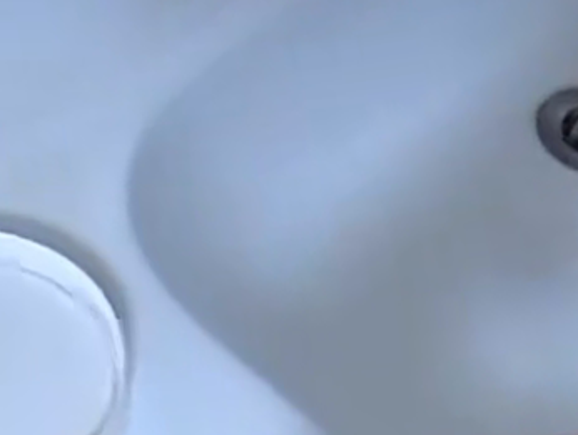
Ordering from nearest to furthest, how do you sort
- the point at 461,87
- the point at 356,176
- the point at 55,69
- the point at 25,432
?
the point at 25,432
the point at 55,69
the point at 356,176
the point at 461,87

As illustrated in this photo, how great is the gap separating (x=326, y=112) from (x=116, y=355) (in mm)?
214

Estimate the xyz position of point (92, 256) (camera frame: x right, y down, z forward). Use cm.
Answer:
(-6.9, 1.4, 43.6)

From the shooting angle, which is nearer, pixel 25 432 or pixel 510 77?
pixel 25 432

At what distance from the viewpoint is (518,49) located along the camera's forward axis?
660 mm

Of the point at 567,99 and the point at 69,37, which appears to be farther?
the point at 567,99

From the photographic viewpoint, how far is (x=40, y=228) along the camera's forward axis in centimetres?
44.1

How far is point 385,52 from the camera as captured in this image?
1.961 ft

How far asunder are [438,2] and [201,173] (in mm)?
184

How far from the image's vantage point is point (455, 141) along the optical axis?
629 millimetres

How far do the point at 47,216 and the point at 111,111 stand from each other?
0.063 meters

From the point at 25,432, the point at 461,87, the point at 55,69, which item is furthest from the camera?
the point at 461,87

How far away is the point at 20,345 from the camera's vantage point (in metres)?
0.391

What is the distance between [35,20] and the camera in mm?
478

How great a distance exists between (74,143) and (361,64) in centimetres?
17.0

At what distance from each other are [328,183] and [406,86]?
3.08 inches

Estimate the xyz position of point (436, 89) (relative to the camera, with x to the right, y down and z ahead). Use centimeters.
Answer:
(7.3, -6.3, 62.3)

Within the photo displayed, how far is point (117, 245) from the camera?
0.436m

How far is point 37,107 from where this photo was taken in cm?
47.0

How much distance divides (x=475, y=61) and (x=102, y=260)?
280 millimetres

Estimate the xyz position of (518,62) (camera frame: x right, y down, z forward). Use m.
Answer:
(0.121, -0.081, 0.662)

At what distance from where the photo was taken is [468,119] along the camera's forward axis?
638 mm
